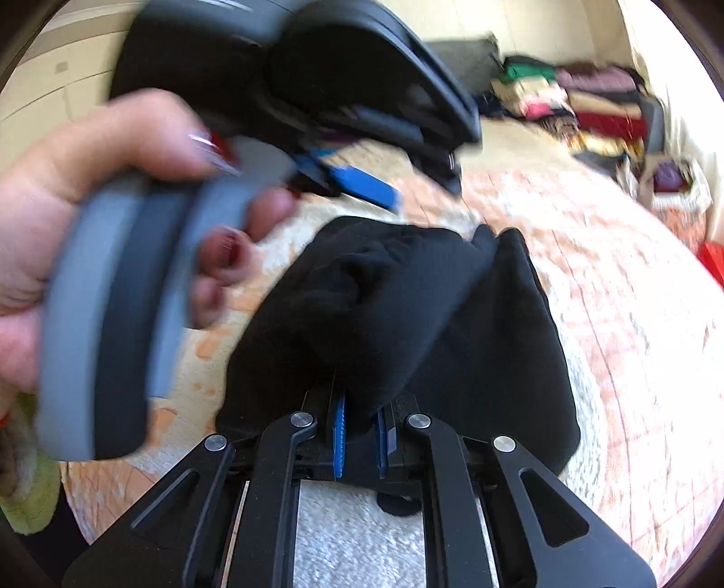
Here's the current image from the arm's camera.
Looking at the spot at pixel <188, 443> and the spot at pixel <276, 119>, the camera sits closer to the spot at pixel <276, 119>.
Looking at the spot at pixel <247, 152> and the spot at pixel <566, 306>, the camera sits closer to the spot at pixel <247, 152>.
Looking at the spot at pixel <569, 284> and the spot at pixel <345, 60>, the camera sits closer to the spot at pixel <345, 60>.
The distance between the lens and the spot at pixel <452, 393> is 15.6 centimeters.
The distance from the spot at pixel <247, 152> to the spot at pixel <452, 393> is 16.2 centimeters.
